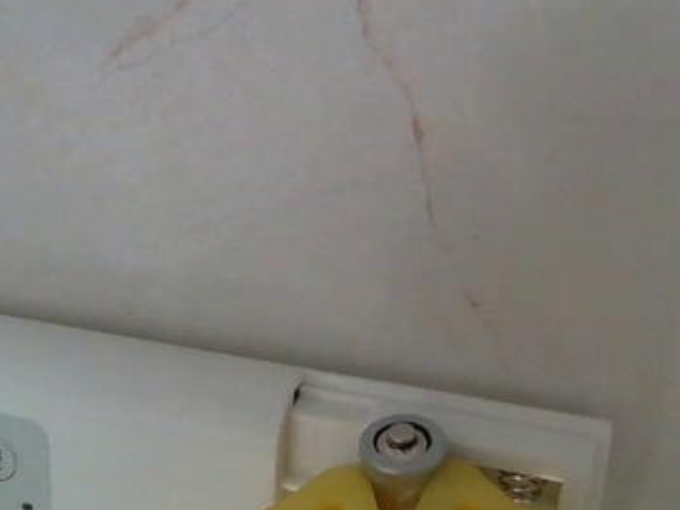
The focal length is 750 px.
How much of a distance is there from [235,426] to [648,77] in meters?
0.059

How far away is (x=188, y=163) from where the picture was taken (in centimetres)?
9.7

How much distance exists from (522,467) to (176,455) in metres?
0.040

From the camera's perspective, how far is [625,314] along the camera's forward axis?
0.084m

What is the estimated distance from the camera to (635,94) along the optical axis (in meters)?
0.079

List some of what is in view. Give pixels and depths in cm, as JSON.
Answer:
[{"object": "battery", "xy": [403, 449], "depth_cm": 8.2}]

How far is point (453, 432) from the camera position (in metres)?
0.085

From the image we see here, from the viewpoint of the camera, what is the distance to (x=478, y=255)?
0.088m

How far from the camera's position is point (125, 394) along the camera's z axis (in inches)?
3.57

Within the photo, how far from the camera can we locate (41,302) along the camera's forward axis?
0.362 ft

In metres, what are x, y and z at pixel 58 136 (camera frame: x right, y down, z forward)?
(-0.038, -0.016, 0.103)

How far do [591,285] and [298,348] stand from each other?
0.125 ft

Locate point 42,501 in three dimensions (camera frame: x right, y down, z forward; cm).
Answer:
(-3.7, 3.1, 9.6)

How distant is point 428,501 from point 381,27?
5.3 centimetres

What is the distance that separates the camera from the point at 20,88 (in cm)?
10.3
